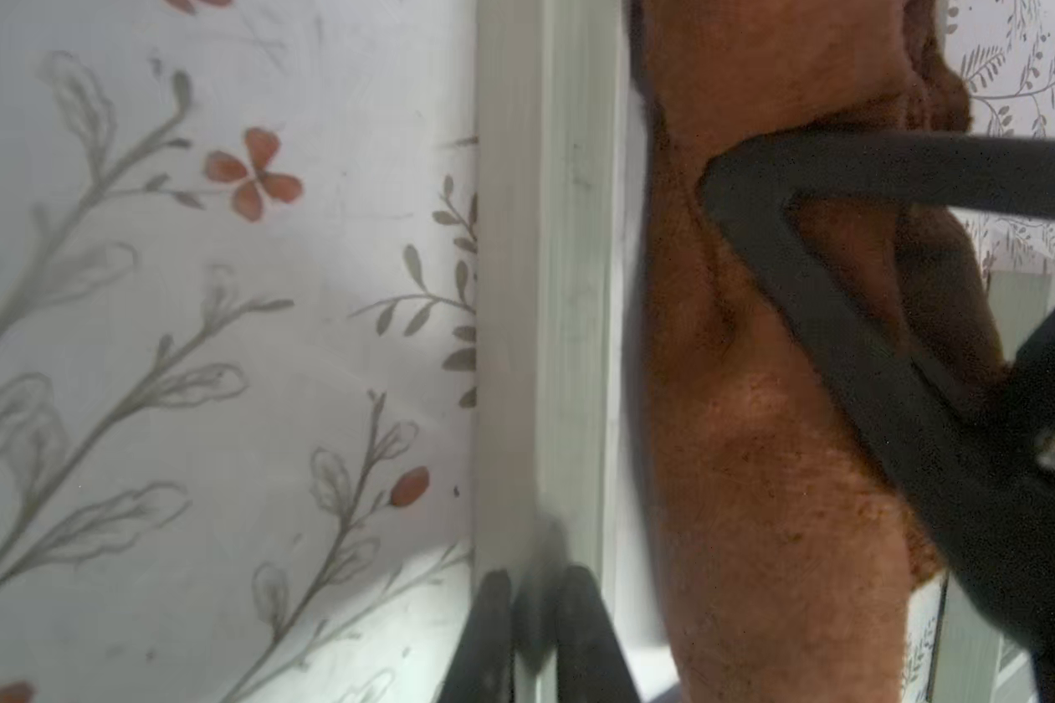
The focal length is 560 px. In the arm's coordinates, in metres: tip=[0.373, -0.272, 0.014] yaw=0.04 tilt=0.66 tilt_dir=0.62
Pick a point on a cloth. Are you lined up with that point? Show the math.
Cloth: pixel (766, 392)
Going straight down, the gripper lands at: (511, 557)
Error right in the picture ~ 0.042 m
Error up in the picture ~ 0.028 m
Picture right, in the arm's axes = (cos(yaw), sin(yaw)) = (cos(0.04), sin(0.04)) = (0.999, 0.040)
Picture up, in the arm's axes = (-sin(yaw), cos(yaw)) = (-0.040, 0.999)
Move = error right * picture right + error up * picture up = 0.042 * (0.999, 0.040) + 0.028 * (-0.040, 0.999) = (0.041, 0.030) m
New position = tip + move = (0.373, -0.272) + (0.041, 0.030) = (0.414, -0.242) m
Length of the move = sqrt(0.041**2 + 0.030**2) = 0.051 m
Lined up (within 0.02 m)? 0.051 >= 0.02, so no
